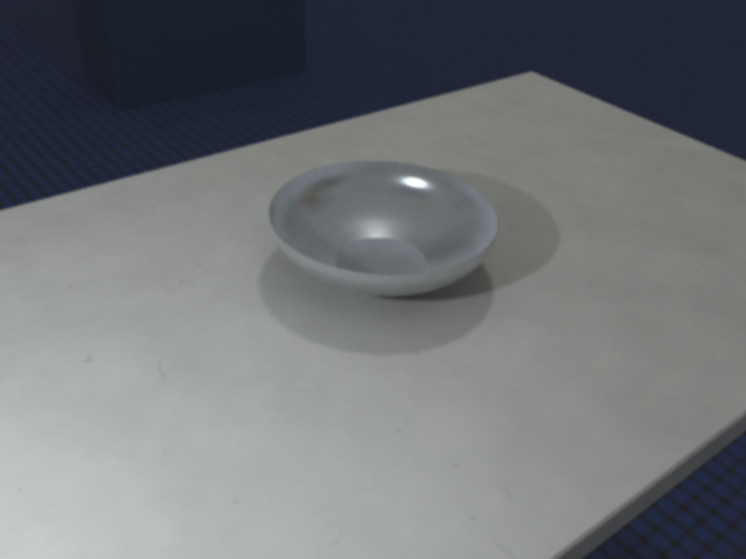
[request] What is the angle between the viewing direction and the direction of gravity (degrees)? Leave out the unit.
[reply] 56
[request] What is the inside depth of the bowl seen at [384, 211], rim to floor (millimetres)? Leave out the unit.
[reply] 50
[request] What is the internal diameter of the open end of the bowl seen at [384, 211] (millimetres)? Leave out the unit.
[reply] 194
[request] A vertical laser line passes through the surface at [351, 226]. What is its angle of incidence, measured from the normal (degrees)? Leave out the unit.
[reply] 24
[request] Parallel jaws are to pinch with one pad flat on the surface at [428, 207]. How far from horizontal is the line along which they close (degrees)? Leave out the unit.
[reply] 53
